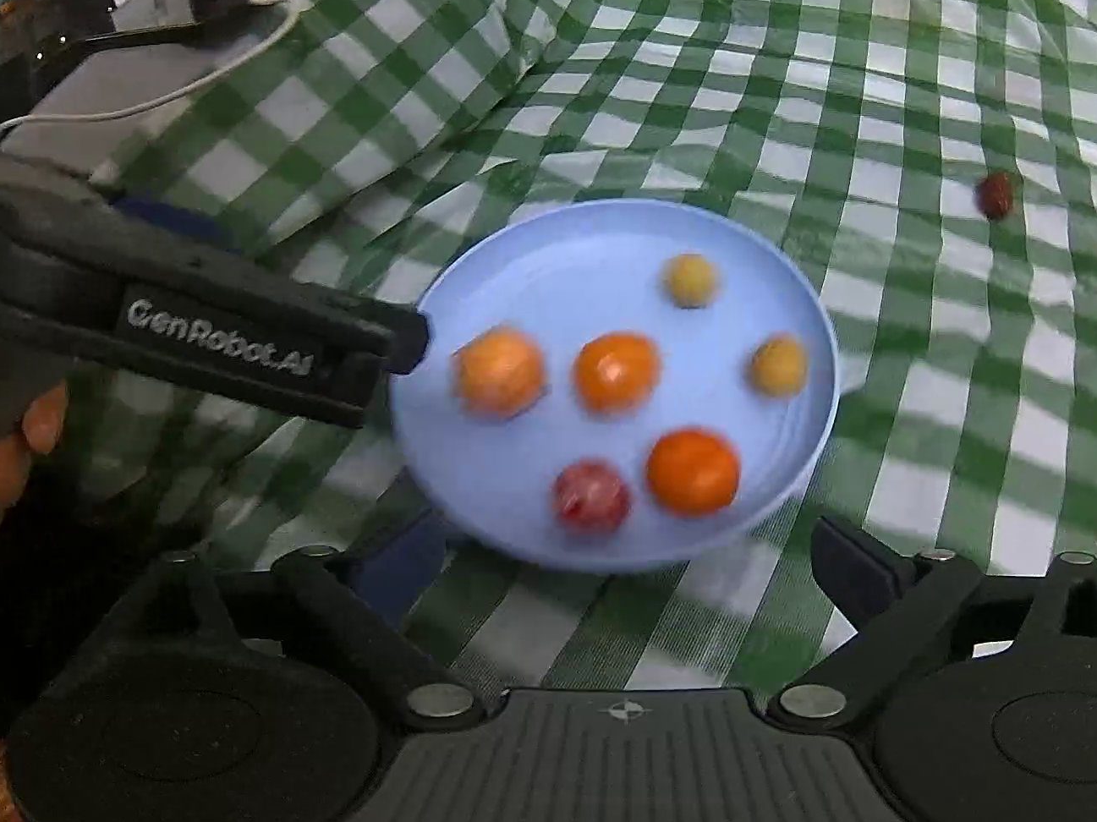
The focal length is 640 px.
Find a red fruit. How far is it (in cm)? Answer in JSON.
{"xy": [593, 498], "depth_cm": 23.8}
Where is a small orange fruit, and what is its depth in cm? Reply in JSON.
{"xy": [692, 464], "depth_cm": 24.2}
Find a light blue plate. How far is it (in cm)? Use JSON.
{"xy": [570, 276], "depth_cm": 32.8}
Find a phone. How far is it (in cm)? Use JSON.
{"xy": [184, 10], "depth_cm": 26.6}
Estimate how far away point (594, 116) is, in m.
0.425
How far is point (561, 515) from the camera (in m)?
0.240
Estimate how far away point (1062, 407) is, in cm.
27.0
